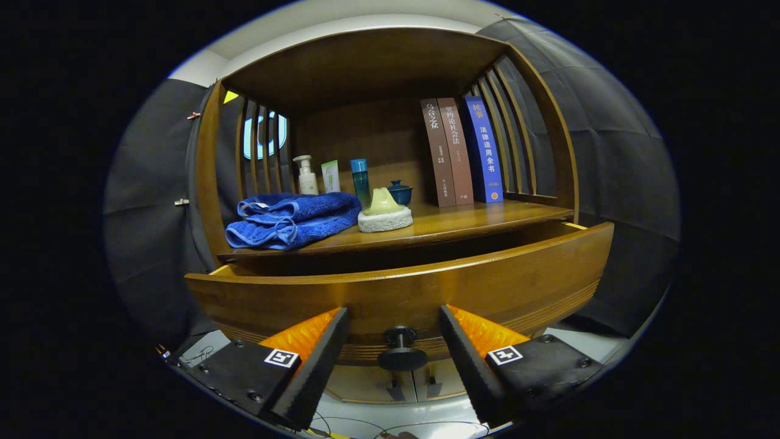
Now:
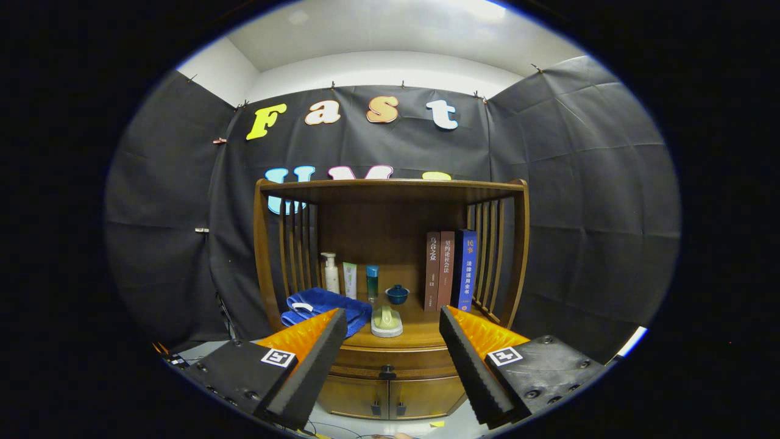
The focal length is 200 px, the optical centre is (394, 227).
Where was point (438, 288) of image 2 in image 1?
[451, 165]
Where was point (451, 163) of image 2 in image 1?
hidden
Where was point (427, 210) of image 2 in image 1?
[417, 102]
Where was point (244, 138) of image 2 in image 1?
[218, 106]
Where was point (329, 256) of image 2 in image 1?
[302, 159]
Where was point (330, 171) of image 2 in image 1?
hidden
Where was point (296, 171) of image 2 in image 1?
hidden
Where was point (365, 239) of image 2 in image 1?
[347, 141]
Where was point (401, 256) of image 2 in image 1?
[396, 153]
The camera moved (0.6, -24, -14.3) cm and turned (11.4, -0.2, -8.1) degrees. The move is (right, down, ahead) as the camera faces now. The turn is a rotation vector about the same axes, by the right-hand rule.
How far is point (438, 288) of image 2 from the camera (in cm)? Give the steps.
Match in image 1: (451, 165)
Lens distortion: too large to triangulate
Depth by eye ≈ 53.2 cm
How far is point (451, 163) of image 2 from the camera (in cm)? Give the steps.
Match in image 1: hidden, so can't triangulate
Depth by eye ≈ 109.4 cm
